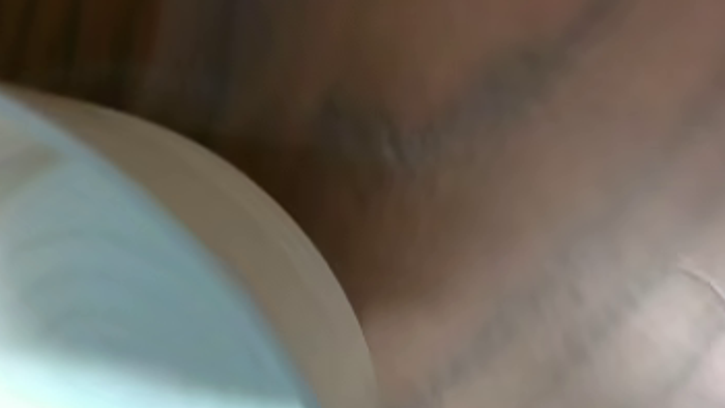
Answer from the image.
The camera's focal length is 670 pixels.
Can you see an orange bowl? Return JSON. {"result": false}
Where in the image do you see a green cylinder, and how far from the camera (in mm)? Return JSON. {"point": null, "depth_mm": null}
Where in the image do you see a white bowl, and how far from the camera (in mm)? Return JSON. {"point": [27, 353], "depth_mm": 122}
